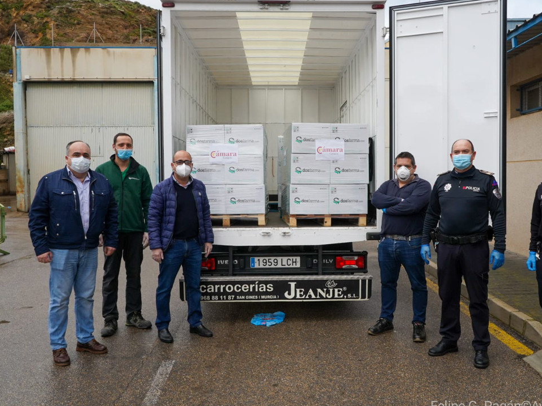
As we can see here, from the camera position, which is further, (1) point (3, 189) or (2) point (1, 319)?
(1) point (3, 189)

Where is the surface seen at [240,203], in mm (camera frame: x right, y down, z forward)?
(-338, 5, 5501)

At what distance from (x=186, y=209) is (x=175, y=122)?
115cm

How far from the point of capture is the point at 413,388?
3.85 meters

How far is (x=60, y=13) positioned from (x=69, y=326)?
5760 centimetres

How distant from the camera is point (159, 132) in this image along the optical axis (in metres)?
5.54

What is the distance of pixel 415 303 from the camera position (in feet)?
16.5

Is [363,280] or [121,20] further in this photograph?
[121,20]

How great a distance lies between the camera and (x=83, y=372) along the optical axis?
4369mm

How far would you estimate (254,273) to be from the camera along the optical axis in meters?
5.57

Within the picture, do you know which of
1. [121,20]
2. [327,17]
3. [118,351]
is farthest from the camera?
[121,20]

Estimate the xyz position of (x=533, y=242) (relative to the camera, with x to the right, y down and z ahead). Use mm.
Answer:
(2188, 326, 4058)

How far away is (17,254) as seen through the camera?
11.1 metres

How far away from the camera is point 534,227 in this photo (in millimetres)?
4056

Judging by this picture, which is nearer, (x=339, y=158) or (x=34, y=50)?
(x=339, y=158)

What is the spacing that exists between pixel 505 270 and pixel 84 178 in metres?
6.52

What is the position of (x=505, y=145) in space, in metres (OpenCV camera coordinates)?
(2.36, -0.58, 4.91)

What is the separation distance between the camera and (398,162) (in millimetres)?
5021

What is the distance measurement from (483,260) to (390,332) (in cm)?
141

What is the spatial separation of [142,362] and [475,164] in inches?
147

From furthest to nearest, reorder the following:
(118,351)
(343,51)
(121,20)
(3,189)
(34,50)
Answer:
1. (121,20)
2. (3,189)
3. (34,50)
4. (343,51)
5. (118,351)

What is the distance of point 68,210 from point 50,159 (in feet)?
51.5

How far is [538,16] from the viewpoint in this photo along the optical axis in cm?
726
